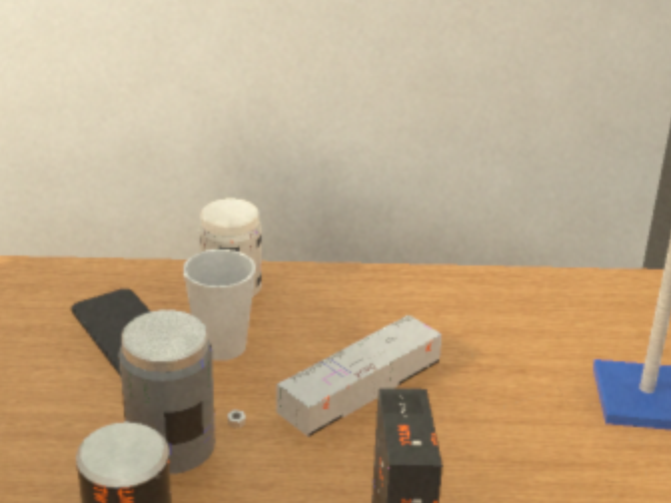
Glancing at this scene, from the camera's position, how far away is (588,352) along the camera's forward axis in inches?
45.46

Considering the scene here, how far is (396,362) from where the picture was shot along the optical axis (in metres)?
1.069

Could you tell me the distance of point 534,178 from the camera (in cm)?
150.1

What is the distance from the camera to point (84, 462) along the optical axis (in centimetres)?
81.1

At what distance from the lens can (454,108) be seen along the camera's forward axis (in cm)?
144.3

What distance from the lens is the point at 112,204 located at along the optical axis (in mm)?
1507

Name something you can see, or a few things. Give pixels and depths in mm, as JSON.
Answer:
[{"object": "can", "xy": [126, 500], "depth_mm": 804}, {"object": "cup", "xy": [222, 302], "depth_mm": 1064}, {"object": "box", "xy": [358, 374], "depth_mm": 1043}]
